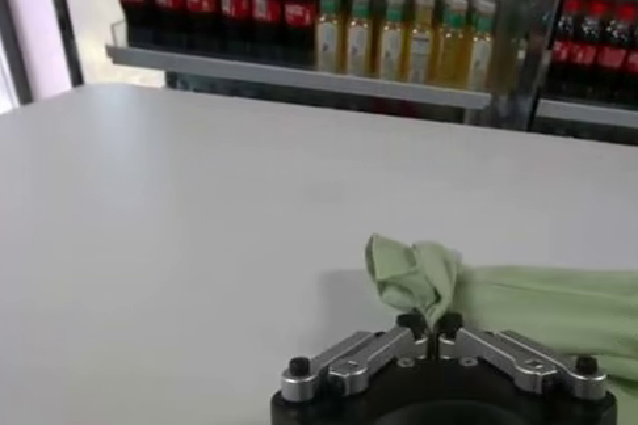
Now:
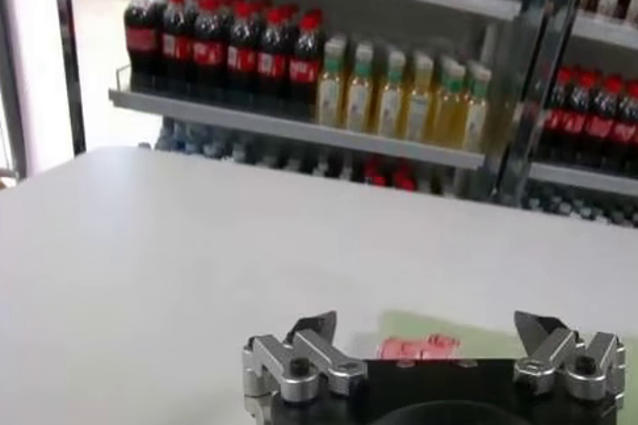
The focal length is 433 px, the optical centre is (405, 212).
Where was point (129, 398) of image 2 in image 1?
[111, 291]
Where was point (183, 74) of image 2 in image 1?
[178, 25]
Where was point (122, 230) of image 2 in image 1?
[109, 153]
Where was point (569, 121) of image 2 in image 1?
[579, 53]
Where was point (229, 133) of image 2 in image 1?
[231, 83]
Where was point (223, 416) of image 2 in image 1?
[204, 306]
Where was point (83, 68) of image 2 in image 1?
[78, 30]
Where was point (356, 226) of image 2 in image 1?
[349, 148]
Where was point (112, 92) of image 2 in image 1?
[109, 48]
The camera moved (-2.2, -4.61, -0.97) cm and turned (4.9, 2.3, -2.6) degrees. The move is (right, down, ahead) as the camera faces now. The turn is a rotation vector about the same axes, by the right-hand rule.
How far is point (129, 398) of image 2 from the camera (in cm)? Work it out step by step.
Same point in image 1: (111, 291)
Lens distortion: small
With the camera's turn undone = (111, 291) rotated by (-4.9, -2.3, 2.6) degrees = (75, 318)
Disparity in y = 318 − 398 = -80 px
Pixels from centre = 318 − 212 = 106 px
Depth = (focal length × move down − pixels from centre × move ahead) ÷ disparity = (433 × (-4.61) − 106 × (-0.97)) ÷ (-80) = (-1996.13 − (-102.82)) ÷ (-80) = -1893.31 ÷ (-80) = 23.7 cm
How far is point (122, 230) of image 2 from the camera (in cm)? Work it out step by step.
Same point in image 1: (109, 153)
Lens distortion: small
With the camera's turn undone = (109, 153) rotated by (-4.9, -2.3, 2.6) degrees = (88, 175)
Disparity in y = 175 − 230 = -55 px
Pixels from centre = 175 − 212 = -37 px
Depth = (focal length × move down − pixels from centre × move ahead) ÷ disparity = (433 × (-4.61) − (-37) × (-0.97)) ÷ (-55) = (-1996.13 − 35.89) ÷ (-55) = -2032.02 ÷ (-55) = 36.9 cm
